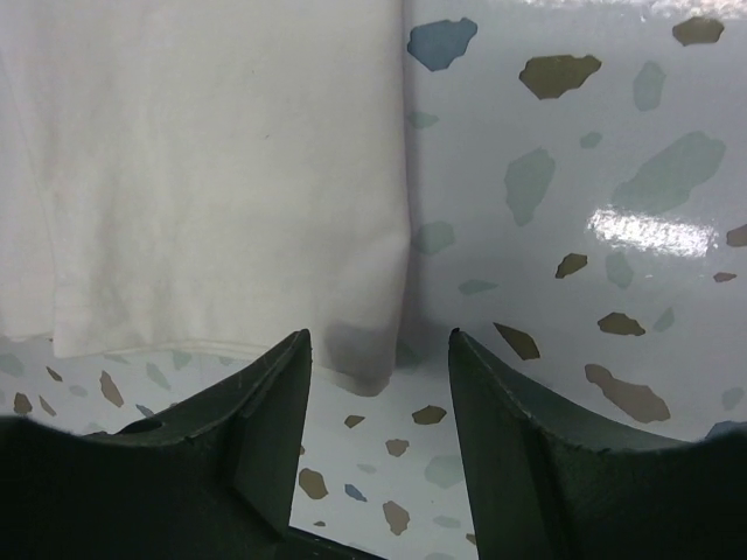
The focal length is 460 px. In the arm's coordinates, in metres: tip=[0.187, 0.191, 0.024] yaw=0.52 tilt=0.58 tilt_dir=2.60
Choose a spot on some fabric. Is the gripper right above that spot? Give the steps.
Fabric: pixel (216, 145)
Going straight down, the gripper lands at: (388, 328)
Error right in the image ≈ -0.061 m
Error up in the image ≈ 0.059 m
Image right, in the arm's axes = (cos(yaw), sin(yaw)) = (cos(0.52), sin(0.52)) = (0.868, 0.497)
Image up, in the arm's axes = (-sin(yaw), cos(yaw)) = (-0.497, 0.868)
Move = error right * image right + error up * image up = -0.061 * (0.868, 0.497) + 0.059 * (-0.497, 0.868) = (-0.082, 0.021) m
Target = tip + move = (0.187, 0.191) + (-0.082, 0.021) = (0.105, 0.212) m
Distance to move = sqrt((-0.082)^2 + 0.021^2) = 0.085 m
Lined up (within 0.02 m)? 0.085 >= 0.02, so no
